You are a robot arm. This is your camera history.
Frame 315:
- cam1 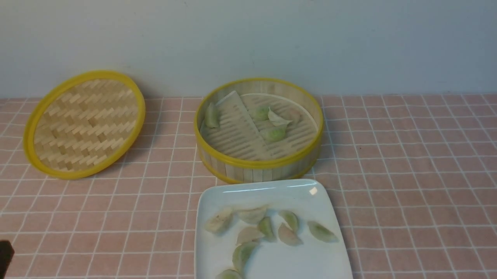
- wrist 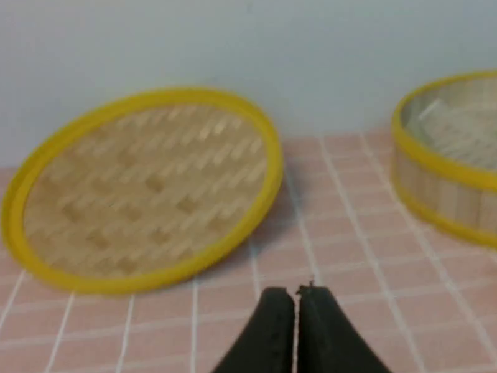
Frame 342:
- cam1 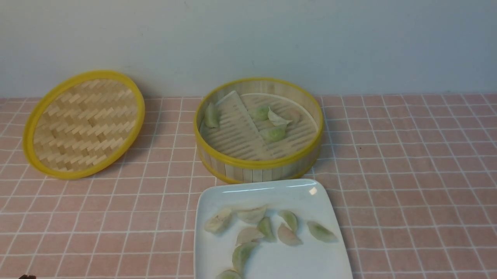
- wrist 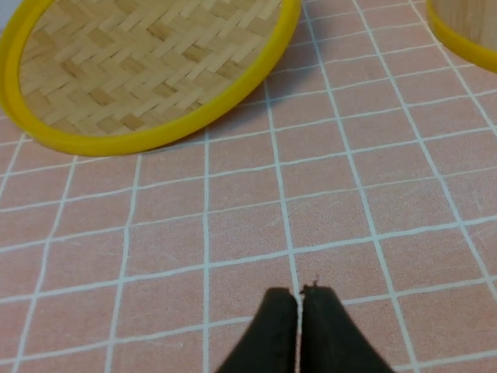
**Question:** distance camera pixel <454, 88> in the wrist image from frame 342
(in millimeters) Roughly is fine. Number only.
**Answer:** 402

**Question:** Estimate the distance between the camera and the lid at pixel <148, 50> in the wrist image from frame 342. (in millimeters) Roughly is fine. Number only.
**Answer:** 479

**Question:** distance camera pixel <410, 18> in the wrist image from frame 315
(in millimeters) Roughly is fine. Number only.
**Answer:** 597

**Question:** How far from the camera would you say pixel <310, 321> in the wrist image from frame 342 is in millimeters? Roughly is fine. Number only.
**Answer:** 99

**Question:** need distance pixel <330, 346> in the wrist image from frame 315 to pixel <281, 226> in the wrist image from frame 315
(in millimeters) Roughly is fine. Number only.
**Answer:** 416

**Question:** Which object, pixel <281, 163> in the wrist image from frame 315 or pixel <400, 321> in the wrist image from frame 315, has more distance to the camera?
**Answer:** pixel <281, 163> in the wrist image from frame 315

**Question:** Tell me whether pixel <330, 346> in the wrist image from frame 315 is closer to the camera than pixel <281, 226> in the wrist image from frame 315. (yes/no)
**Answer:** yes

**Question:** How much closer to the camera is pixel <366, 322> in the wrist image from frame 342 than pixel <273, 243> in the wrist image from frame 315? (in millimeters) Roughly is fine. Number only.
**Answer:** 212

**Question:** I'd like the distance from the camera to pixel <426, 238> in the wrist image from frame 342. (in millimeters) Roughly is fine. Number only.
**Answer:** 302

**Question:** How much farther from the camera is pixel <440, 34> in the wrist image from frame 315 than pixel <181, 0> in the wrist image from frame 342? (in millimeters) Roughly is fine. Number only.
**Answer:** 110

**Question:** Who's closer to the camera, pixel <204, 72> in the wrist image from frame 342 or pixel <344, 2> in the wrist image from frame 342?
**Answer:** pixel <204, 72> in the wrist image from frame 342

